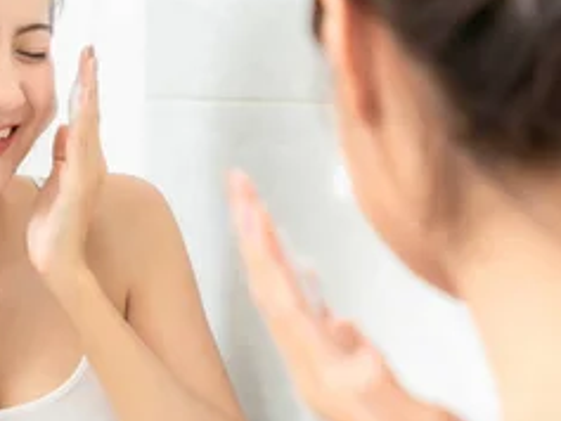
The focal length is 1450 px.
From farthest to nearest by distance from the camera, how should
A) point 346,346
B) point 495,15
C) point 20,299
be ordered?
point 20,299 > point 346,346 > point 495,15

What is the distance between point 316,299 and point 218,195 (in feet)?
0.38

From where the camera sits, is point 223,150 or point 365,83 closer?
point 365,83

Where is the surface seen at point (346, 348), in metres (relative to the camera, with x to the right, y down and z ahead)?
(0.03, 0.06, 0.67)

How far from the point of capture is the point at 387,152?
0.53 m

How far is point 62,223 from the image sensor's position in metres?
0.83

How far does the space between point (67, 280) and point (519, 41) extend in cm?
43

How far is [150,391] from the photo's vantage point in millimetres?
855

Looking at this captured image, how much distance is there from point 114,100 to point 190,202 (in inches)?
3.0

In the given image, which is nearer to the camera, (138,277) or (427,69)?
(427,69)

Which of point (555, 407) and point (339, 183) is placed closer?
point (555, 407)

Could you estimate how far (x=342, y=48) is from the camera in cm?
52

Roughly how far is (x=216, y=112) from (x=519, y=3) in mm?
437

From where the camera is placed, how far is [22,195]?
81 centimetres

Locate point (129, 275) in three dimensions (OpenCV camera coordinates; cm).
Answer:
(-9, 4, 86)

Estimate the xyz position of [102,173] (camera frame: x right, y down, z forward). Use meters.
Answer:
(-0.10, -0.02, 0.84)

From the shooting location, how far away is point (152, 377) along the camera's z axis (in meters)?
0.86

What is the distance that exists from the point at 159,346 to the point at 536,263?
394 mm

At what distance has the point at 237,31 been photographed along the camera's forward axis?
87 cm

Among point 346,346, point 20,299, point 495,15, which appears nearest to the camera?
point 495,15

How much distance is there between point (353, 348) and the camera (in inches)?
26.4

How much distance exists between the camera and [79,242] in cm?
83

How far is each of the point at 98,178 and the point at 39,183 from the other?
38mm
